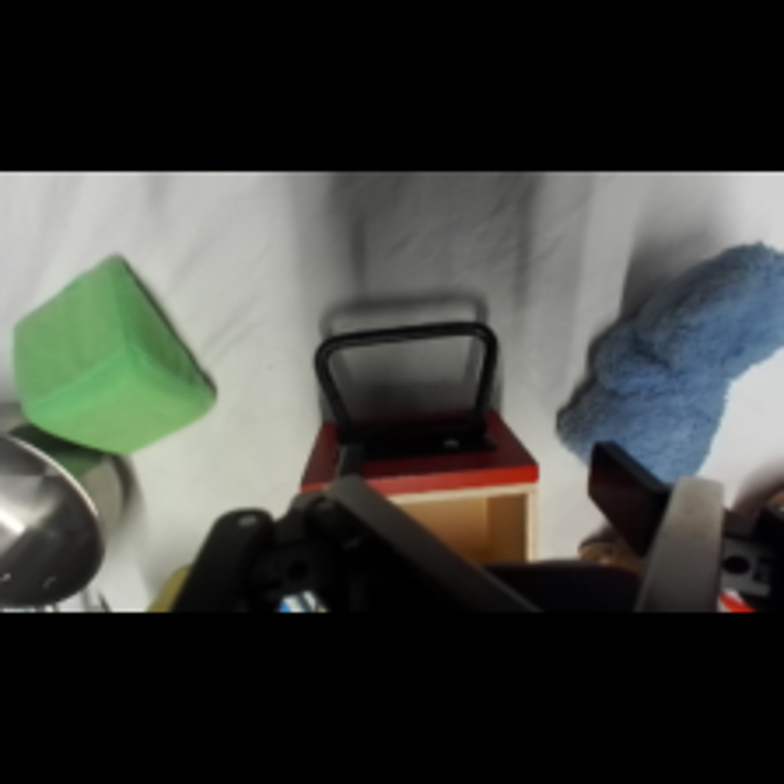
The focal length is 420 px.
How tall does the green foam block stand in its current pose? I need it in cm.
4.8 cm.
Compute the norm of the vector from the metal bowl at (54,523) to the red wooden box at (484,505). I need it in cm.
31.4 cm.
